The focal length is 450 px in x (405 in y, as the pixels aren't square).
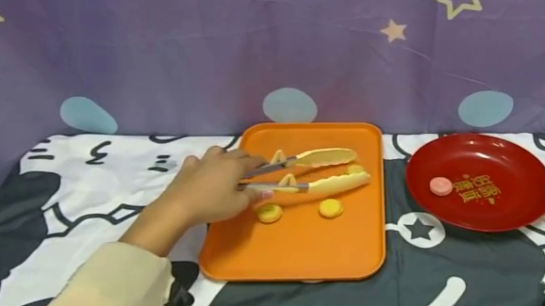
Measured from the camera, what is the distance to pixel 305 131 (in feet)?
2.35

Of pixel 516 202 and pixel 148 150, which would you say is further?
pixel 148 150

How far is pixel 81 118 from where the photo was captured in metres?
0.78

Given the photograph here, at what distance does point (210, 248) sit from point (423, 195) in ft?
0.93

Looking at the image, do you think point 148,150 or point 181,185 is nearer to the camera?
point 181,185

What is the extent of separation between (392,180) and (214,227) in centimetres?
24.6

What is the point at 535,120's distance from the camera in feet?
2.17

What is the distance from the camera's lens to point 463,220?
55.5 centimetres

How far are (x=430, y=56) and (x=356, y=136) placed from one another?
0.608ft

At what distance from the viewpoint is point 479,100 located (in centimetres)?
63.3

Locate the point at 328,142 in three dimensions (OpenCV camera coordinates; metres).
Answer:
(0.085, -0.018, 0.699)

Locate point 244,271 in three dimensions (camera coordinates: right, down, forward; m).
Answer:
(-0.030, 0.152, 0.545)

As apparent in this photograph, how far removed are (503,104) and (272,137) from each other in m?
0.36

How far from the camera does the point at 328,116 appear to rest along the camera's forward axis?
0.72 meters

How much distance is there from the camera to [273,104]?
0.72 meters

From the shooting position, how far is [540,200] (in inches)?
20.97

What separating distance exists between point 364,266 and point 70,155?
49.4 cm

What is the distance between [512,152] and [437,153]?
0.11 metres

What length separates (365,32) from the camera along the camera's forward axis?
0.59 m

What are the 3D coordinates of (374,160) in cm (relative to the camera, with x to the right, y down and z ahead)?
(14.9, 1.2, 65.3)
